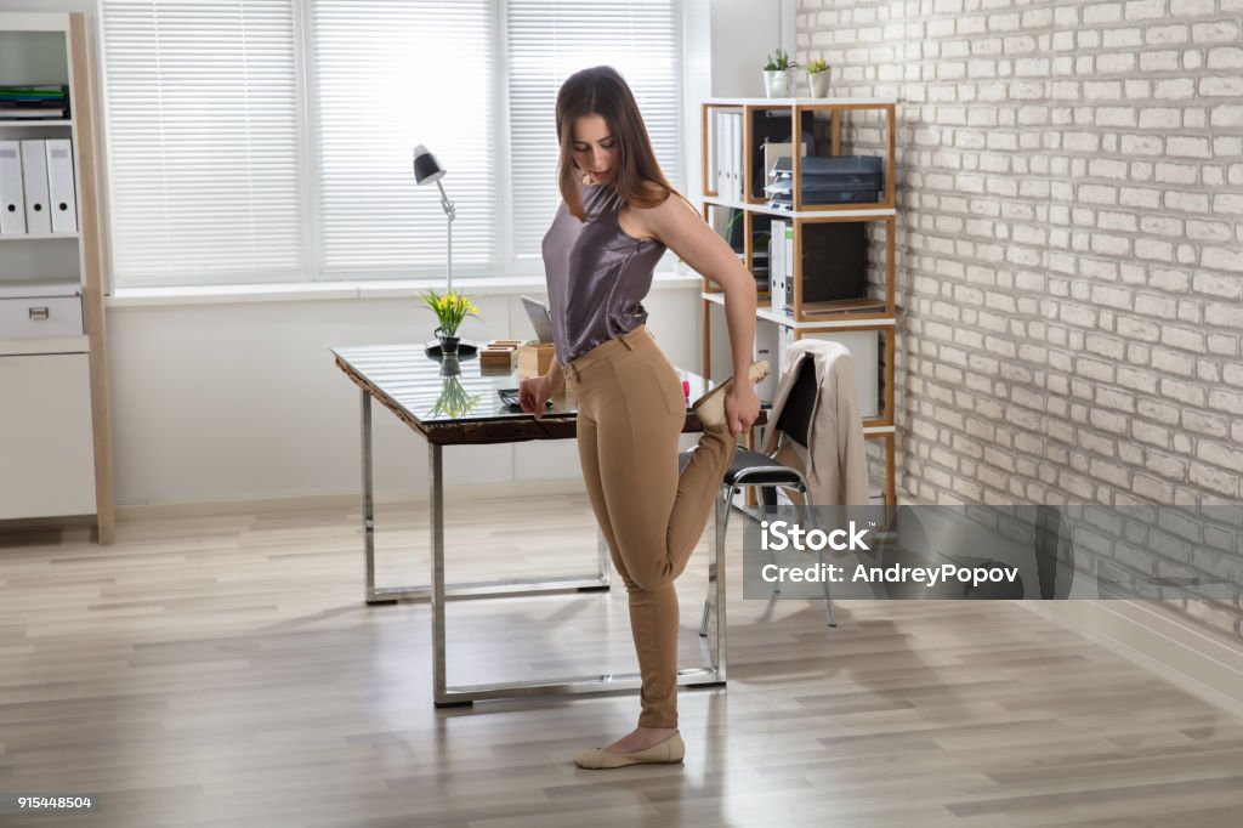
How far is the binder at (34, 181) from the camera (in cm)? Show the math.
Edges: (32, 139), (40, 235)
Real span ≈ 34.4 cm
Span in pixels = √((40 − 32)² + (235 − 139)²) = 96 px
Focal length ≈ 1520 px
Distance from the camera = focal length × real span / span in pixels = 1520 × 34.4 / 96 = 544.7 cm
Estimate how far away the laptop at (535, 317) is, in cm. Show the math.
Edges: (528, 297), (548, 344)
Real span ≈ 14.6 cm
Span in pixels = √((548 − 528)² + (344 − 297)²) = 51 px
Distance from the camera = focal length × real span / span in pixels = 1520 × 14.6 / 51 = 435.1 cm
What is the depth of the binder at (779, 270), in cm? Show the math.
Edges: (780, 220), (780, 311)
Real span ≈ 33.6 cm
Span in pixels = 311 − 220 = 91 px
Distance from the camera = focal length × real span / span in pixels = 1520 × 33.6 / 91 = 561.2 cm
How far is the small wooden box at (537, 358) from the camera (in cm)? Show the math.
Edges: (515, 354), (554, 354)
Real span ≈ 10.9 cm
Span in pixels = 554 − 515 = 39 px
Distance from the camera = focal length × real span / span in pixels = 1520 × 10.9 / 39 = 424.8 cm
